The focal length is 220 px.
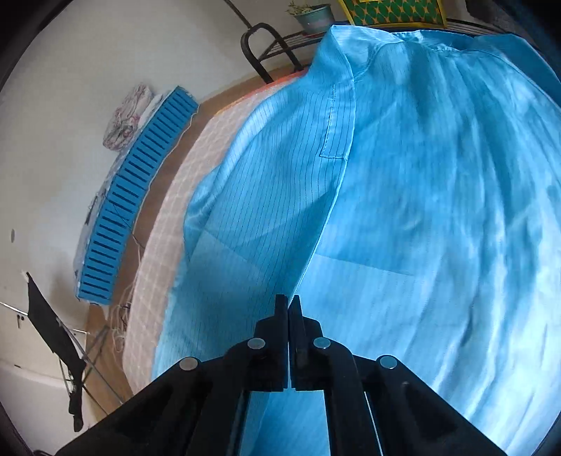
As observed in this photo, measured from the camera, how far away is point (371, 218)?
13.0 cm

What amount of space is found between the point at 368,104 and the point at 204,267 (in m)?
0.21

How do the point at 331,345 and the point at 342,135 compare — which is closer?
the point at 331,345

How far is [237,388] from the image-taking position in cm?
5.1

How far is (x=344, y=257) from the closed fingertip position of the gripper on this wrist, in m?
0.05

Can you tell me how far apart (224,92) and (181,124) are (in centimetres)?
43.2

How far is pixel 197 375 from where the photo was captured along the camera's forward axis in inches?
2.18

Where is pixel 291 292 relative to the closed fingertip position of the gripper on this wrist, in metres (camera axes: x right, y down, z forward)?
(0.004, -0.007, -0.001)

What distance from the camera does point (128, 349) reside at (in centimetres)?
28.3

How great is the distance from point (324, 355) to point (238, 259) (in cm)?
10.5

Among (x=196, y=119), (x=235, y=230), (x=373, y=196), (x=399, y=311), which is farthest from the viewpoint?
(x=196, y=119)

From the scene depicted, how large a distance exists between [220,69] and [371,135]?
1632mm

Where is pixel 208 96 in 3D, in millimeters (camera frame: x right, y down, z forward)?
(-631, -1244, 1435)

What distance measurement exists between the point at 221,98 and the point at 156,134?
0.57m

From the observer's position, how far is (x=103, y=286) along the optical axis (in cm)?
107.1

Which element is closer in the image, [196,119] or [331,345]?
[331,345]

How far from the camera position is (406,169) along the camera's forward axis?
12.5 centimetres

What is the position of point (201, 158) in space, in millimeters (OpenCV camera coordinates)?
(-140, -149, 333)

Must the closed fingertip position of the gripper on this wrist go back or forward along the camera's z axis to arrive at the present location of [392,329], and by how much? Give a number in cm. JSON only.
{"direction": "back", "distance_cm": 3.0}

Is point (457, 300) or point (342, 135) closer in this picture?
point (457, 300)

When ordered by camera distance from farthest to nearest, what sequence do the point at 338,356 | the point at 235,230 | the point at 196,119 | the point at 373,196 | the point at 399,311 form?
the point at 196,119 → the point at 235,230 → the point at 373,196 → the point at 399,311 → the point at 338,356

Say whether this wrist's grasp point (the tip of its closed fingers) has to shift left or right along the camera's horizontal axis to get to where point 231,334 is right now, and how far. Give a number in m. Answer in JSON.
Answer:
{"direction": "left", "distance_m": 0.038}

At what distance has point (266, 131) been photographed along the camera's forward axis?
0.18 meters

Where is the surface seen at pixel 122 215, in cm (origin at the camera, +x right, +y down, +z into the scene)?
(-111.6, -20.1, 119.4)

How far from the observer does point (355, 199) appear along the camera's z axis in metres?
0.14

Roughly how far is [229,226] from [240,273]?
4.0cm

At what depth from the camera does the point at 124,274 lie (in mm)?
1080
